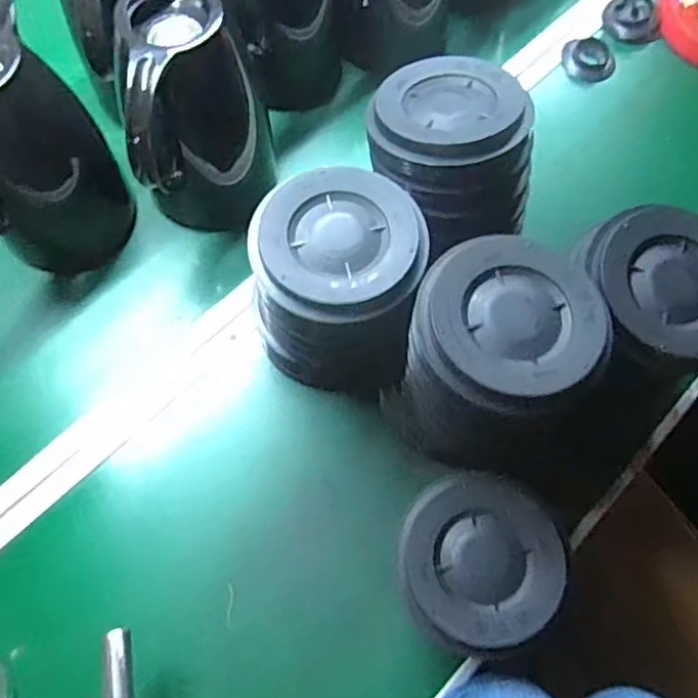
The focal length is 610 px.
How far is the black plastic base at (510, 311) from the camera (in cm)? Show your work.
Edge pixels: (410, 327), (613, 328)
Physical size ≈ 12.8 cm
Size in the image = √((613 - 410)² + (328 - 327)²) = 203 px
Distance = focal length × physical size / size in the image = 610 × 12.8 / 203 = 38.5 cm
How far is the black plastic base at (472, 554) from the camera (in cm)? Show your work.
Edge pixels: (482, 473), (482, 658)
Physical size ≈ 12.9 cm
Size in the image = 658 - 473 = 185 px
Distance = focal length × physical size / size in the image = 610 × 12.9 / 185 = 42.5 cm
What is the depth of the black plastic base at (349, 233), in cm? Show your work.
Edge pixels: (247, 243), (429, 243)
Physical size ≈ 12.4 cm
Size in the image = 429 - 247 = 182 px
Distance = focal length × physical size / size in the image = 610 × 12.4 / 182 = 41.6 cm
